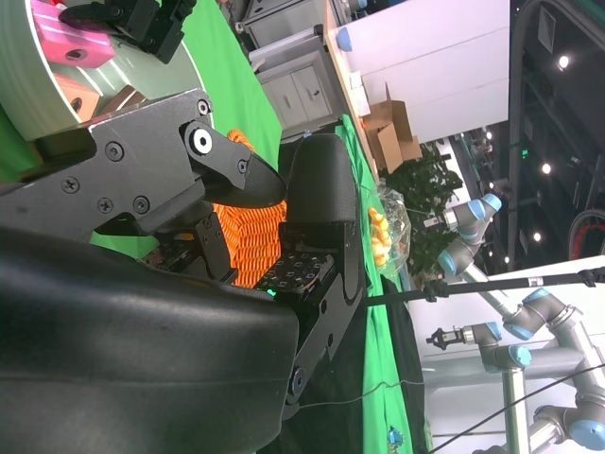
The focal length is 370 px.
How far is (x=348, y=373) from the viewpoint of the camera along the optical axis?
89.1cm

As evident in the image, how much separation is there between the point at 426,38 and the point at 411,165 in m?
2.373

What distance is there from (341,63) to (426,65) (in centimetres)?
71.0

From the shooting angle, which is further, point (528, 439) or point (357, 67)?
point (357, 67)

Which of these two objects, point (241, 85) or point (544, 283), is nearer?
point (241, 85)

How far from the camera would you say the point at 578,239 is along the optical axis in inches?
176.89

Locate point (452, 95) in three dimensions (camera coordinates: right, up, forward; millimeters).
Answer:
(1070, 963, 2691)

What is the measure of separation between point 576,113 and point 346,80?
3.171 m

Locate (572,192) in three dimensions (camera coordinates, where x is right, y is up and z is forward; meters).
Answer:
(3.286, 0.415, 4.506)

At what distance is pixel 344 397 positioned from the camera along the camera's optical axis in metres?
0.854

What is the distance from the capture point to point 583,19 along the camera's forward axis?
318.6cm

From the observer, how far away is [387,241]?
123.4 centimetres

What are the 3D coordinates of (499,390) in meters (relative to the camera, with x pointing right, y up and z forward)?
(0.836, -0.712, 1.580)

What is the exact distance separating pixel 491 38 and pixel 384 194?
184.5cm

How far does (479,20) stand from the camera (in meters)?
2.279

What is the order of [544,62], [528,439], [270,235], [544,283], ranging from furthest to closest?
1. [544,62]
2. [528,439]
3. [544,283]
4. [270,235]

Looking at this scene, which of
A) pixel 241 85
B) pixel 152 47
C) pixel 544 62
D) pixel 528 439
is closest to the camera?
pixel 152 47

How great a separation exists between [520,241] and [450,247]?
15.203 feet

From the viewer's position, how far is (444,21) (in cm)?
228.1

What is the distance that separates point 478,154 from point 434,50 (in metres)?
3.087

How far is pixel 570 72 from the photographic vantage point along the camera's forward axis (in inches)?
146.64

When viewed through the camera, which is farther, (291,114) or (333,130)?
(291,114)

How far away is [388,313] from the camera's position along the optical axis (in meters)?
1.174
